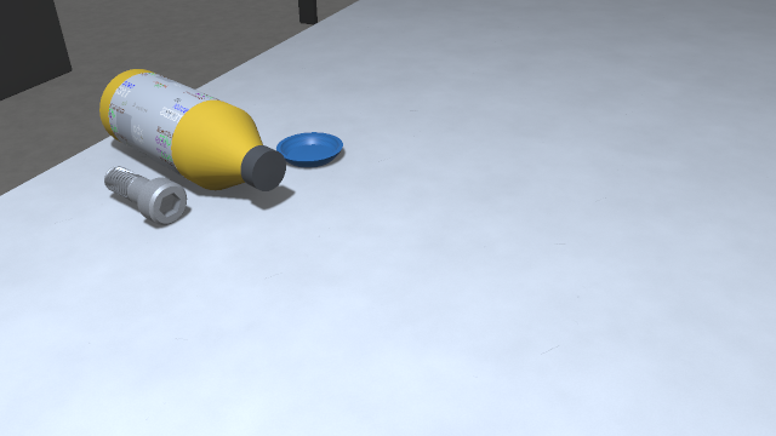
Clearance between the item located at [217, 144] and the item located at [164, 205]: 0.5 inches
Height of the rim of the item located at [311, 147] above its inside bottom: 0.3 inches
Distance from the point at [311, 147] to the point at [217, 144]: 4.4 inches
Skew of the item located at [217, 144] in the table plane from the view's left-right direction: 43°
